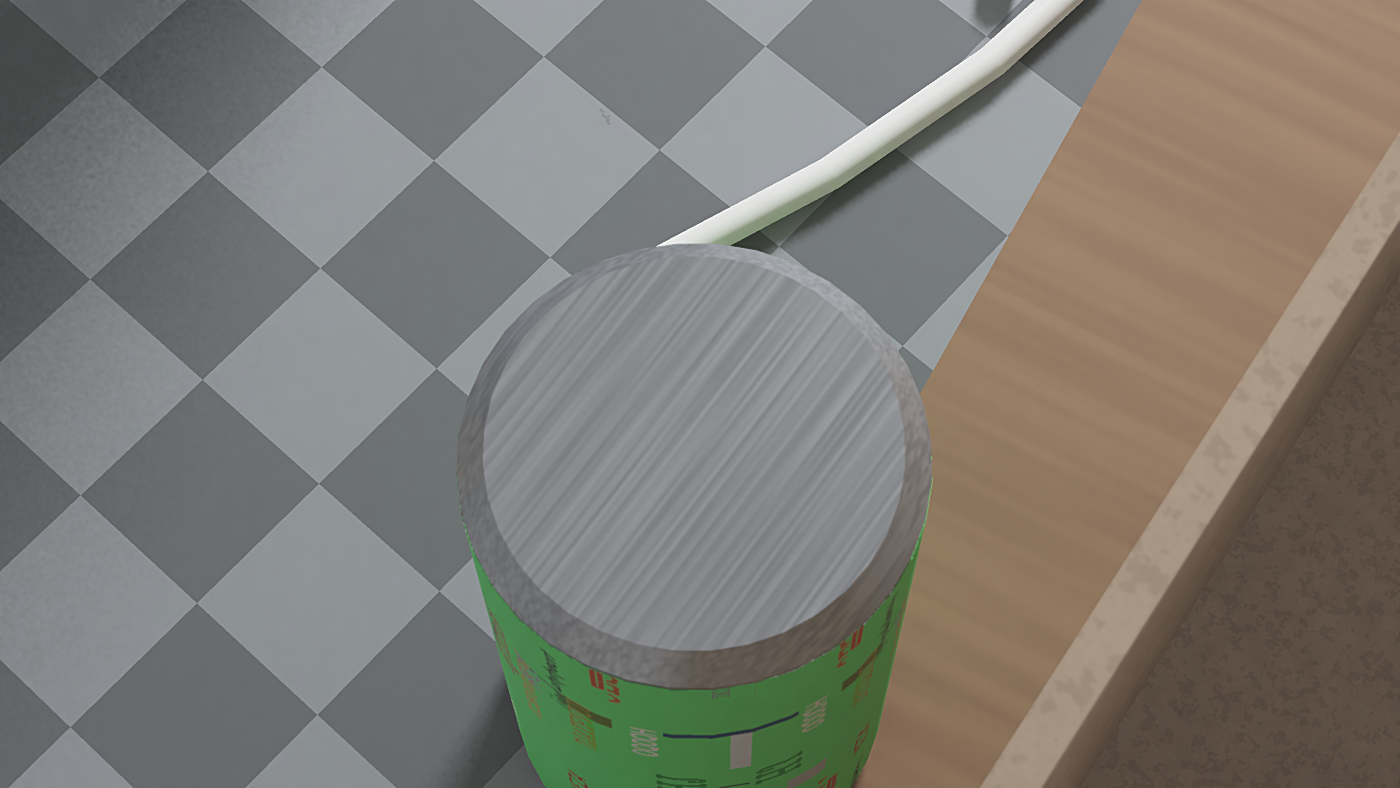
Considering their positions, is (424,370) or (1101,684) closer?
(1101,684)

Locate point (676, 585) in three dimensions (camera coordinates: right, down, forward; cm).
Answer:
(-0.3, 2.6, 34.4)

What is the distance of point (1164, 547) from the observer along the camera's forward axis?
0.795ft

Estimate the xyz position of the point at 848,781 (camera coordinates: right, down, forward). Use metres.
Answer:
(0.026, 0.067, 0.443)

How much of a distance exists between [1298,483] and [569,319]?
0.176 metres

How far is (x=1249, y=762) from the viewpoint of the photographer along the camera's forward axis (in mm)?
456

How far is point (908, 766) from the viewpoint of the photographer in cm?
45.9

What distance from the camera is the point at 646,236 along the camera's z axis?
1.637ft

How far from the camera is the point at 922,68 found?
0.513 meters

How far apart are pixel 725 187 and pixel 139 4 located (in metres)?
0.126

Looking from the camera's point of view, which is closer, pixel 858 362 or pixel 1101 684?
pixel 1101 684

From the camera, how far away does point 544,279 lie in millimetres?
496

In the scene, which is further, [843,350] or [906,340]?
[906,340]

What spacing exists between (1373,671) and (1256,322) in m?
0.072

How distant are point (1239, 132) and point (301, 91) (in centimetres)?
18.7

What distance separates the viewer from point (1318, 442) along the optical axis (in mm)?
479

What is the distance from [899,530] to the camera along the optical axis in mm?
348
